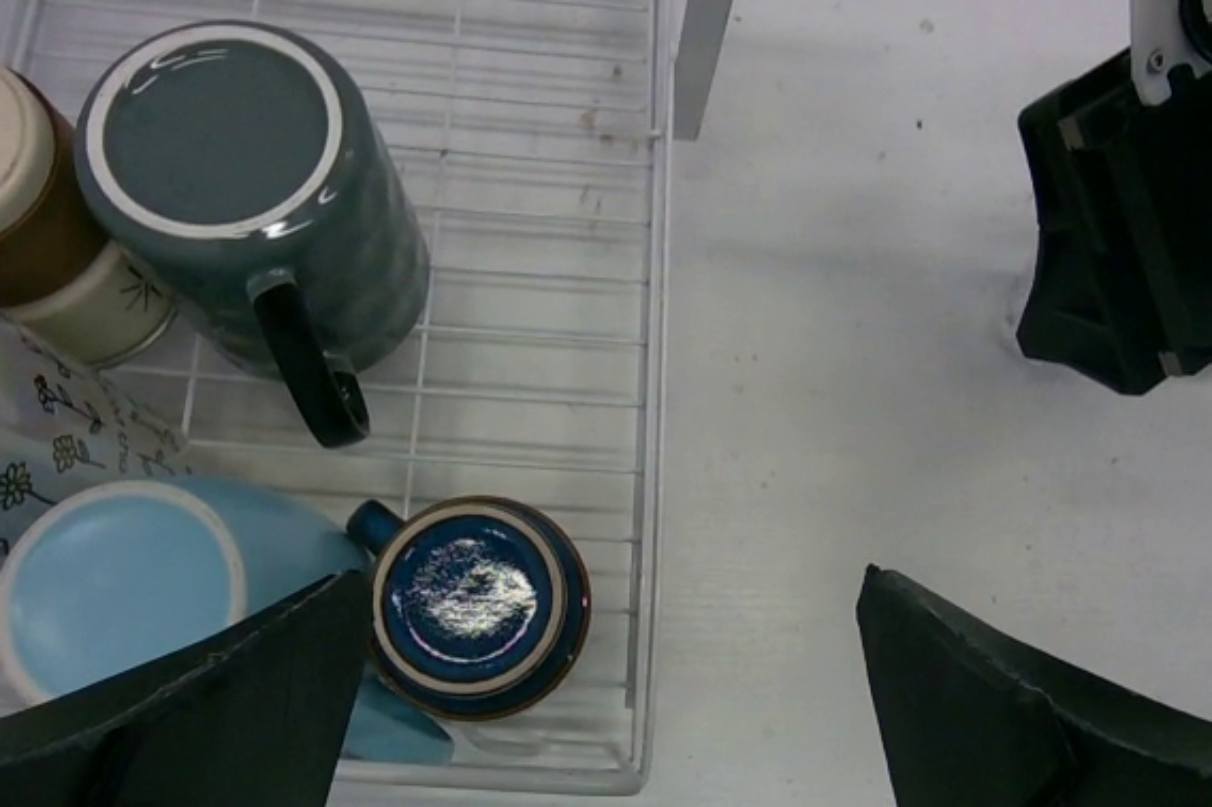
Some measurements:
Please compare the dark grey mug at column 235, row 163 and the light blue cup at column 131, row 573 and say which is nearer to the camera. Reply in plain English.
For the dark grey mug at column 235, row 163 versus the light blue cup at column 131, row 573, closer to the camera is the light blue cup.
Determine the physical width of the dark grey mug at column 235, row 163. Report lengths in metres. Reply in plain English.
The span of the dark grey mug at column 235, row 163 from edge to edge is 0.074 m.
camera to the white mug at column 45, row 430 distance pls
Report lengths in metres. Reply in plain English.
The depth of the white mug at column 45, row 430 is 0.211 m.
